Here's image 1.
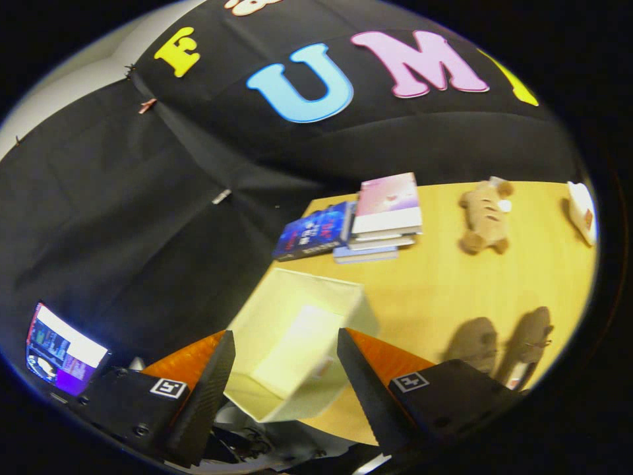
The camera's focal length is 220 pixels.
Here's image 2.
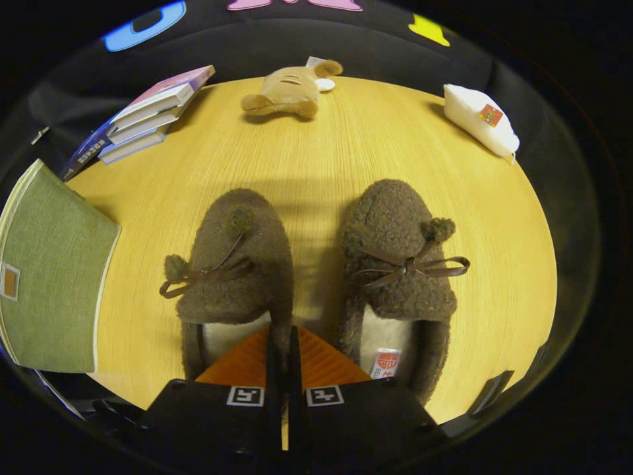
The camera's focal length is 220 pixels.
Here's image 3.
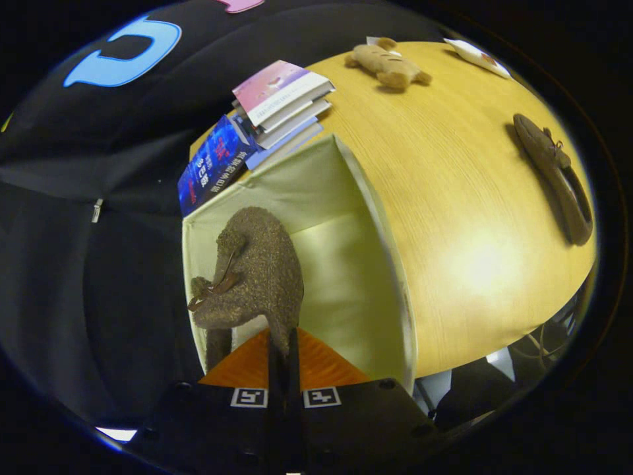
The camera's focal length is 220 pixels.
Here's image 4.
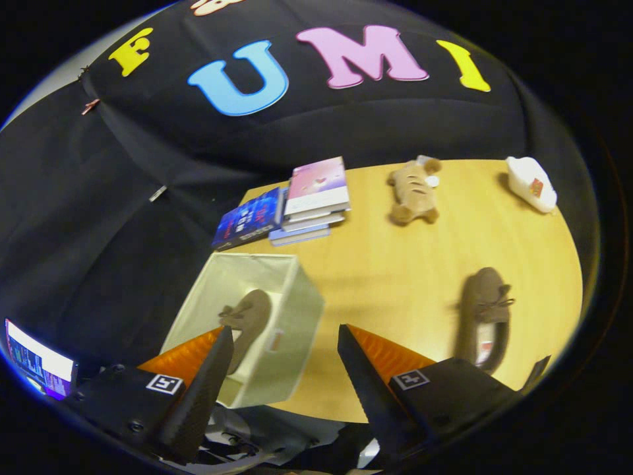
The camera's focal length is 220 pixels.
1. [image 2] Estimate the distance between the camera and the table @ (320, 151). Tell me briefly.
Close to 265 millimetres.
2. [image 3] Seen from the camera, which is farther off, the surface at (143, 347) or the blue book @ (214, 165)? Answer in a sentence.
It would be the surface at (143, 347).
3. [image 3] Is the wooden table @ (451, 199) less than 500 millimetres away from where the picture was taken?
Yes.
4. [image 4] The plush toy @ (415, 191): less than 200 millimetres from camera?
No.
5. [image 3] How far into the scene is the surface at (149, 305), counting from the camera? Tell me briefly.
Around 560 millimetres.
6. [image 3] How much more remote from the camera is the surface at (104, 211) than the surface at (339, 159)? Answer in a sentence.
Depth difference is 366 millimetres.
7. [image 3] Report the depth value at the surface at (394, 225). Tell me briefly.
Looks like 294 millimetres.
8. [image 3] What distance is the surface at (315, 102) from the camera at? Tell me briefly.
Roughly 306 millimetres.
